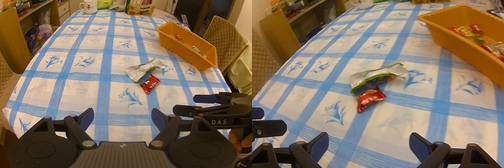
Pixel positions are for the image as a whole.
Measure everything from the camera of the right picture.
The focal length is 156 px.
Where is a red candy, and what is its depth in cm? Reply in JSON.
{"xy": [370, 98], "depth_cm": 26.2}
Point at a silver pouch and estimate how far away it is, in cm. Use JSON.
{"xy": [376, 76], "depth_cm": 28.0}
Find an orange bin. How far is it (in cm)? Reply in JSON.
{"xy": [470, 51], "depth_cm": 23.9}
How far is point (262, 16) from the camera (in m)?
0.91
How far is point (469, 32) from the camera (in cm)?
33.1
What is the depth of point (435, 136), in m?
0.20
